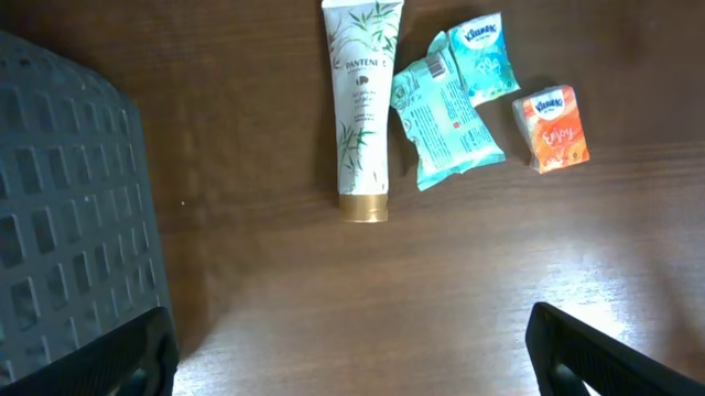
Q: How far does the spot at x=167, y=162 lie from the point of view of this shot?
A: About 0.369 metres
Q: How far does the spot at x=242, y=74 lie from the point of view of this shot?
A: About 0.357 metres
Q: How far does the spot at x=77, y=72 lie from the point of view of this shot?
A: About 0.271 metres
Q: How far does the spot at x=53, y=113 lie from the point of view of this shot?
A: About 0.229 metres
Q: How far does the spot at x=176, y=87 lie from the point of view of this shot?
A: About 0.358 metres
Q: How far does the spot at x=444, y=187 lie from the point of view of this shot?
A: About 0.376 metres
